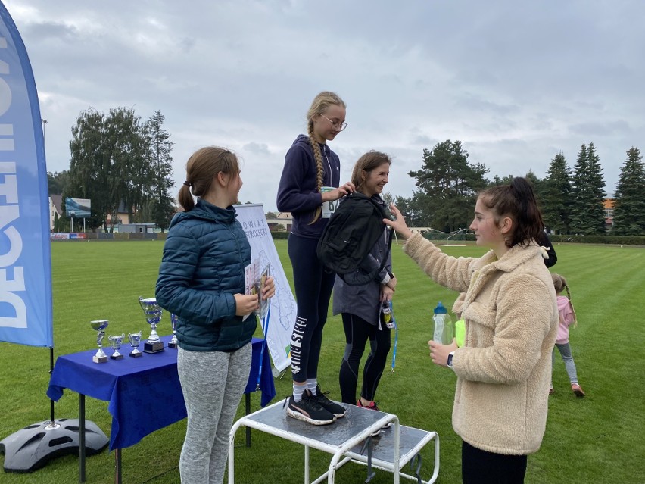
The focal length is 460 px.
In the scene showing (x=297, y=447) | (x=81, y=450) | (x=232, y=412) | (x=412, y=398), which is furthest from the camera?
(x=412, y=398)

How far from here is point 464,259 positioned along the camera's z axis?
271 cm

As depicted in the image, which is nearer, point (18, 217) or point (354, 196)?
point (354, 196)

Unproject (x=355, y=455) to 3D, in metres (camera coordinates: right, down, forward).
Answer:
(0.22, 1.43, 3.10)

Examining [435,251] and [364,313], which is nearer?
[435,251]

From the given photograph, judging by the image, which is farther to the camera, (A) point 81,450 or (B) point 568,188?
(B) point 568,188

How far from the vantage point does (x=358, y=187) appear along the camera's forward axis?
331 centimetres

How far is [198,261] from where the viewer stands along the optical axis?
90.5 inches

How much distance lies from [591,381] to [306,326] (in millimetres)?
4780

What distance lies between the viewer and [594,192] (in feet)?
204

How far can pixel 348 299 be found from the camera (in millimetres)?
3576

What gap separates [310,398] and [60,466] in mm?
2089

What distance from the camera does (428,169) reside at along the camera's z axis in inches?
2640

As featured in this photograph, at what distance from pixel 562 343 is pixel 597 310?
6.79 m

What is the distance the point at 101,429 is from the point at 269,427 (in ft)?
7.65

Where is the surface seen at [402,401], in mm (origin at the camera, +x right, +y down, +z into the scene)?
(877, 1755, 5090)

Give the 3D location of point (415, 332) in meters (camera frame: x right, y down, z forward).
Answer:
(1.71, 1.66, 8.52)

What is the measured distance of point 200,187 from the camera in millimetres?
2426

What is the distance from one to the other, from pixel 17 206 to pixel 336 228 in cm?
241

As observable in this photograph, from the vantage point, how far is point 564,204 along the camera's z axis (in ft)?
209

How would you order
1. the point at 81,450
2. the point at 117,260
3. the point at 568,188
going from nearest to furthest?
1. the point at 81,450
2. the point at 117,260
3. the point at 568,188

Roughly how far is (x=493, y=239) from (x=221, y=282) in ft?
4.35

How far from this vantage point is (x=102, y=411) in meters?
4.63
